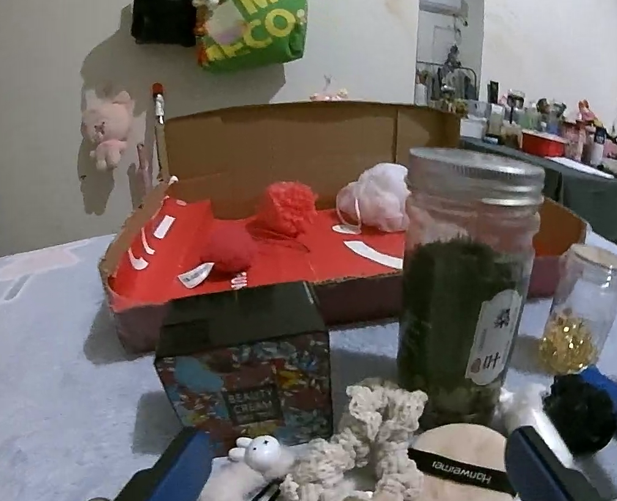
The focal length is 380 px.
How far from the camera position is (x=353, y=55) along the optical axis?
3.975 ft

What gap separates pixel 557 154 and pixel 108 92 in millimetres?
1525

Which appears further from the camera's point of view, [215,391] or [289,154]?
[289,154]

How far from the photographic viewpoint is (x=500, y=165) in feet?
0.387

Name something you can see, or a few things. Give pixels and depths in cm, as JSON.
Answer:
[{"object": "printed box", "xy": [247, 369], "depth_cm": 13.6}]

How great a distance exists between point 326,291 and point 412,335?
0.073m

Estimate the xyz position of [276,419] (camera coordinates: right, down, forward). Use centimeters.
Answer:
(-1.5, 7.2, 15.0)

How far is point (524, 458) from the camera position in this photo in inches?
2.99

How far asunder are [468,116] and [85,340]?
1460mm

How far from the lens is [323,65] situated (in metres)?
1.210

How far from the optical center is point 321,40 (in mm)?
1171

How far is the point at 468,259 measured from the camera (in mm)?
128

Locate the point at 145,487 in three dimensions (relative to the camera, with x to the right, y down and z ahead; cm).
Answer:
(-4.1, 5.3, 7.0)

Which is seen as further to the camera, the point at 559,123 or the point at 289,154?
the point at 559,123

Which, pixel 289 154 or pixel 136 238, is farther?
pixel 289 154

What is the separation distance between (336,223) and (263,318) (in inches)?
11.53

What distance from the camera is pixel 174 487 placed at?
0.252ft

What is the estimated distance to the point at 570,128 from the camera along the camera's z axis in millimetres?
1098
